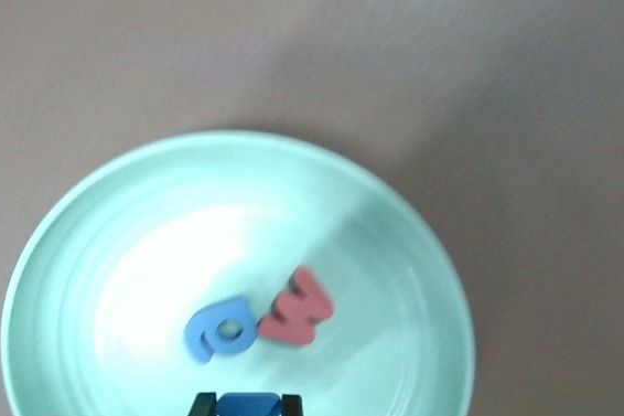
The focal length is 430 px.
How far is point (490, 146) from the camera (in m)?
0.180
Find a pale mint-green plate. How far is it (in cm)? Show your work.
Position in the image: (198, 220)
Endpoints: (7, 294), (467, 307)
Size in pixels = sqrt((467 - 7)**2 + (307 - 294)**2) = 460 px
Actual size ~ 18.6 cm
Depth = focal length * actual size / size in pixels = 430 * 18.6 / 460 = 17.4 cm
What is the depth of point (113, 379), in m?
0.208
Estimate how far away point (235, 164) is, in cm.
17.1
